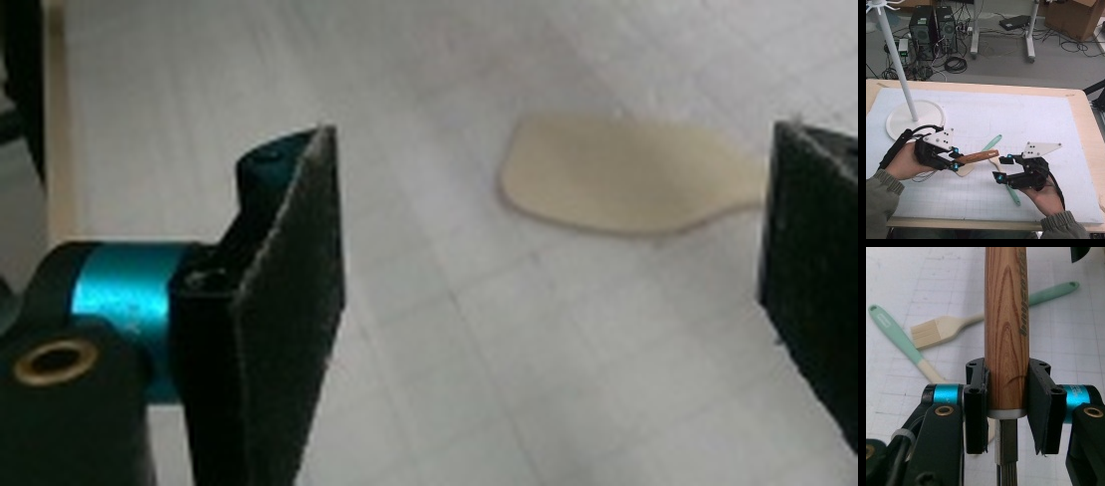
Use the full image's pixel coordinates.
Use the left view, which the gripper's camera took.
Let me know the depth of the mint-handled cream spatula near (660, 174). Give it in m.
0.236 metres
Along the viewing direction, how far away is the spot at (562, 218), in m?
0.236 metres
Give the depth of the spot at (606, 66) relative to the camera. Give it in m.
0.272 metres
Does the spot at (523, 295) or the spot at (266, 215) sit farther from the camera?
The spot at (523, 295)
How far off is the spot at (752, 30) from whoever took this picture, in m?
0.267 metres
What is the true 3D distance from the mint-handled cream spatula near (660, 174) to the spot at (523, 295), in m?
0.052 metres
